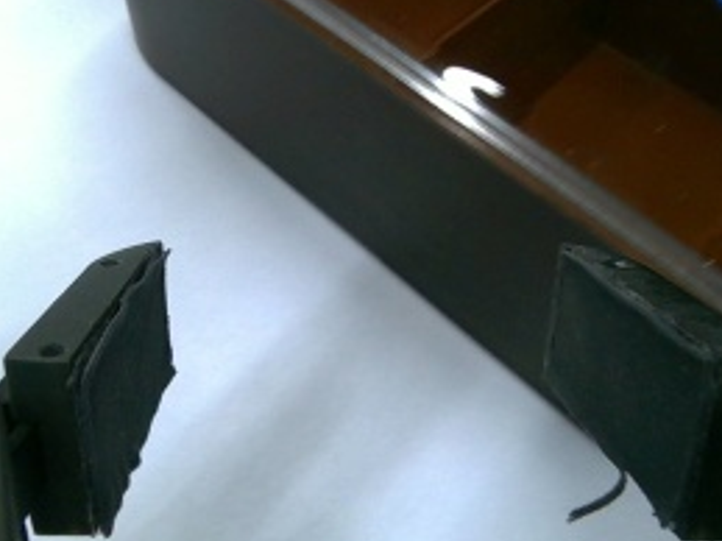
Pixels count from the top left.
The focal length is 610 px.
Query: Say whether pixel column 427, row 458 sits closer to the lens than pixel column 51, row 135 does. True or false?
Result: True
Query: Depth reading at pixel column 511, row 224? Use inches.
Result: About 5.2 inches
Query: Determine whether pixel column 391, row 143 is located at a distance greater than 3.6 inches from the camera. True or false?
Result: True
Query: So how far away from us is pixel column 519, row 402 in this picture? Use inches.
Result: About 6.5 inches
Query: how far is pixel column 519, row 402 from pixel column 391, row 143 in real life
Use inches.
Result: About 3.0 inches
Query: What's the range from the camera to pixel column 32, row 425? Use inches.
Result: About 2.6 inches
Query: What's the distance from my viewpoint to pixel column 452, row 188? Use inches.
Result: About 5.4 inches
